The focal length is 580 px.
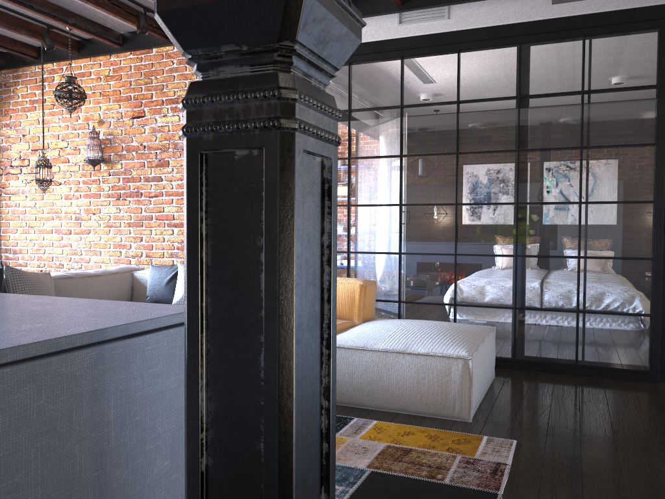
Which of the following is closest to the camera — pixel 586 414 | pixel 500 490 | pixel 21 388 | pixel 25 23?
pixel 21 388

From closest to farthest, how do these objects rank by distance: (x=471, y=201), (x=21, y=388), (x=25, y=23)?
1. (x=21, y=388)
2. (x=471, y=201)
3. (x=25, y=23)

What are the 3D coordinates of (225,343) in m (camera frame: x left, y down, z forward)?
(0.13, 0.11, 0.68)

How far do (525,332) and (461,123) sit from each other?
1591 mm

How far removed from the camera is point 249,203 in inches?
26.1

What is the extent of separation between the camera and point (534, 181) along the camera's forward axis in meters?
4.06

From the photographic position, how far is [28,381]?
2.33ft

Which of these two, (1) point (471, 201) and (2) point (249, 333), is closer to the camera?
(2) point (249, 333)

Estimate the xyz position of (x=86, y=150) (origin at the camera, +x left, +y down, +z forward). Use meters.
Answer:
(2.22, -0.93, 5.19)

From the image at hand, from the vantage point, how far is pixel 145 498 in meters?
0.91

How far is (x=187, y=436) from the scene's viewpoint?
27.4 inches

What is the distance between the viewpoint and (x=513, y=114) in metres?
4.10

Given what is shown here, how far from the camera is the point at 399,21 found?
4.36 metres

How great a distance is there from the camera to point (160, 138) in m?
5.05

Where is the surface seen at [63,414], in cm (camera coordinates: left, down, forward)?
(36, 21, 76)

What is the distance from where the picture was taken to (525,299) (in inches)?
162

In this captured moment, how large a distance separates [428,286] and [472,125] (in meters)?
1.23

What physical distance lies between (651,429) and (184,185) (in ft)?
9.81

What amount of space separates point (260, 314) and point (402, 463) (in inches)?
77.7

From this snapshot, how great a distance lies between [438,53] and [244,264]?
13.2 feet

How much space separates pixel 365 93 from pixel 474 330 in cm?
206

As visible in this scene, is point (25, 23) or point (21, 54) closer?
point (25, 23)

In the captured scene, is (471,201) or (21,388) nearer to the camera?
(21,388)
